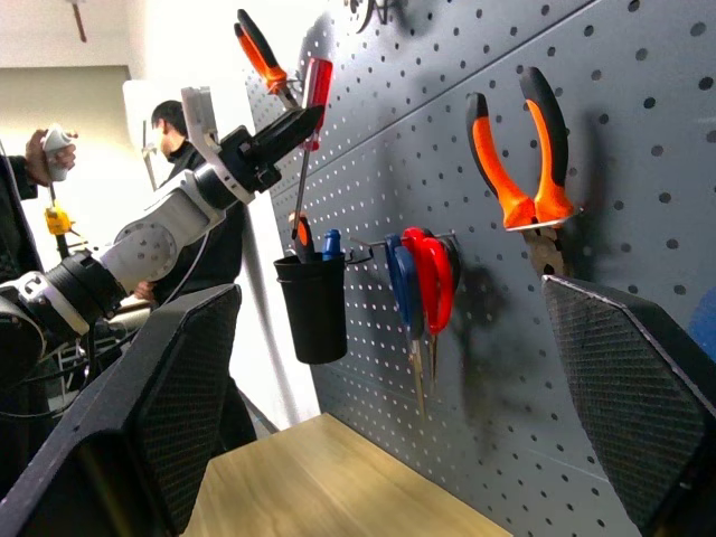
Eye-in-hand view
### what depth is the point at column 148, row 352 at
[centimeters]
6.8 centimeters

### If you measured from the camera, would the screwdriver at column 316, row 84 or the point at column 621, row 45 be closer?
the point at column 621, row 45

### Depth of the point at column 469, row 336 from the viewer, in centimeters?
37.8 centimeters

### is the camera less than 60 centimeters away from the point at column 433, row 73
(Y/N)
Y

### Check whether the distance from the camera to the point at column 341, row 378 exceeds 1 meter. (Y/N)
N

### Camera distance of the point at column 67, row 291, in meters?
0.371 meters

